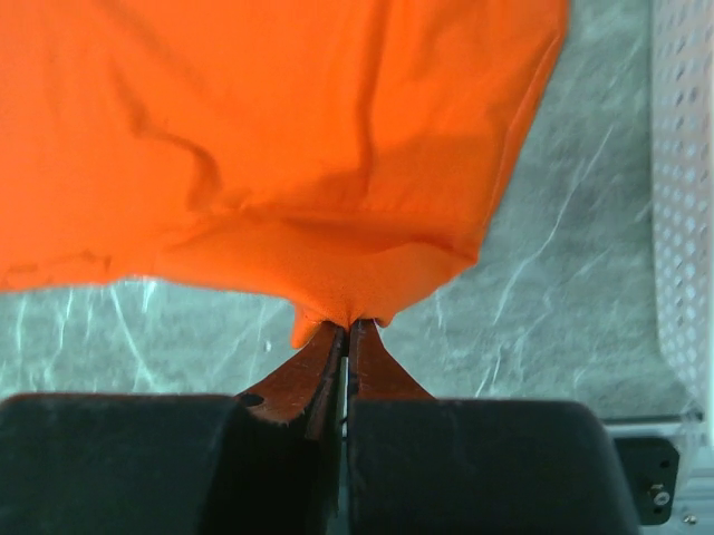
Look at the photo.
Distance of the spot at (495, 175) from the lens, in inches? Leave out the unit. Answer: 9.7
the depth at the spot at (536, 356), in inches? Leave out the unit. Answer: 11.2
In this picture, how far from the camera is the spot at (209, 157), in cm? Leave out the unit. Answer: 25.0
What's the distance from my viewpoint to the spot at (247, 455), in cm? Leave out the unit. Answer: 3.9
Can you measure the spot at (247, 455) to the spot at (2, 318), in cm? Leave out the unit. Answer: 34.2
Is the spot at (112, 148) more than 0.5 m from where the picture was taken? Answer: No
